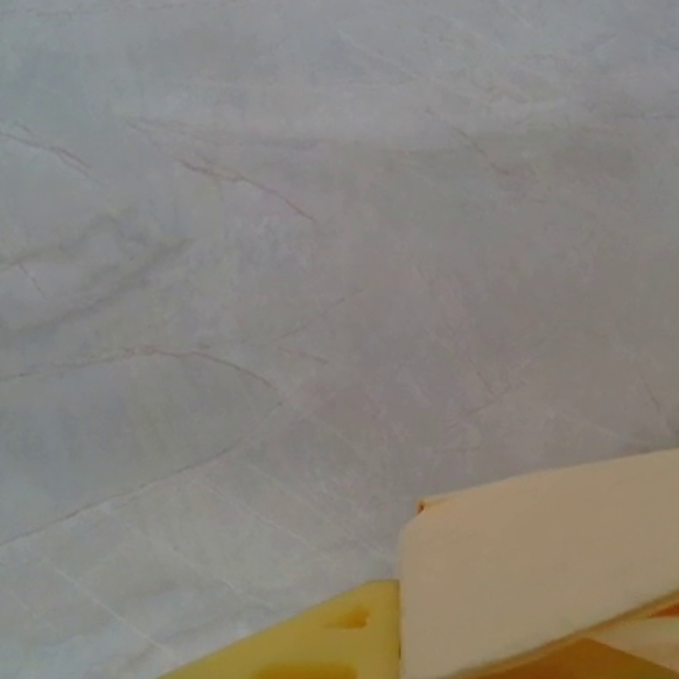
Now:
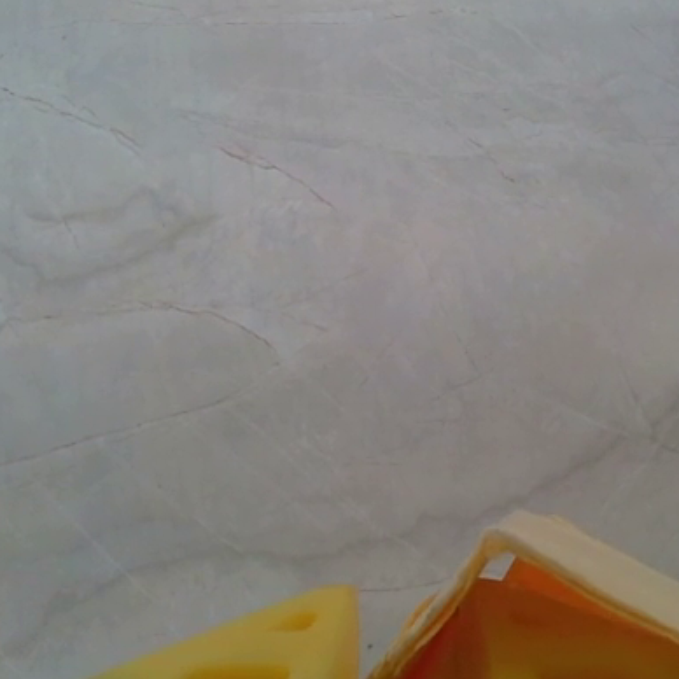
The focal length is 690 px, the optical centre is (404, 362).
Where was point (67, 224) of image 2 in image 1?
[22, 266]
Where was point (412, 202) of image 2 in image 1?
[400, 207]
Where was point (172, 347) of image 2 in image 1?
[164, 396]
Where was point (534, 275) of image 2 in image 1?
[541, 280]
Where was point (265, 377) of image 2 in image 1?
[269, 420]
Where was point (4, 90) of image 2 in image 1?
out of view
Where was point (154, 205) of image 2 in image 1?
[117, 235]
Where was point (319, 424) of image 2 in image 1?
[334, 465]
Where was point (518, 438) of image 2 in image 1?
[543, 460]
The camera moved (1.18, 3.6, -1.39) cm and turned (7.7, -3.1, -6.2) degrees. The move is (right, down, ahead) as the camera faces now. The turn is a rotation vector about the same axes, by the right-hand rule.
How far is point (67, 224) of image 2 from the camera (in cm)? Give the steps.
In image 1: (22, 266)
Lens distortion: small
Without the rotation = (22, 266) rotated by (-7.7, 3.1, 6.2) degrees = (81, 324)
Shift in y = 324 - 224 = 100 px
Pixels from centre = 324 - 362 = -38 px
Depth = (focal length * move down - pixels from centre * move ahead) / shift = (690 * 3.6 - (-38) * (-1.39)) / 100 = (2484 - 52.82) / 100 = 2431.18 / 100 = 24.3 cm
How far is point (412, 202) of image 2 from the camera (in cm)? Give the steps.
In image 1: (400, 207)
Lens distortion: small
Without the rotation = (400, 207) rotated by (-7.7, 3.1, 6.2) degrees = (449, 304)
Shift in y = 304 - 202 = 102 px
Pixels from centre = 304 - 362 = -58 px
Depth = (focal length * move down - pixels from centre * move ahead) / shift = (690 * 3.6 - (-58) * (-1.39)) / 102 = (2484 - 80.62) / 102 = 2403.38 / 102 = 23.6 cm
